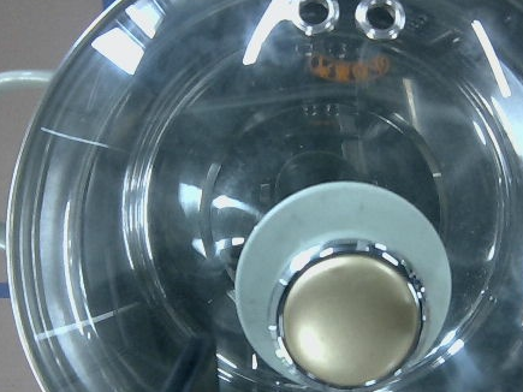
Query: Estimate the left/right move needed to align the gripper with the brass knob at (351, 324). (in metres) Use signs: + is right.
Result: -0.005
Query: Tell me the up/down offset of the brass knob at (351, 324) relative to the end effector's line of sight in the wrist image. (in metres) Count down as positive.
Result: -0.011
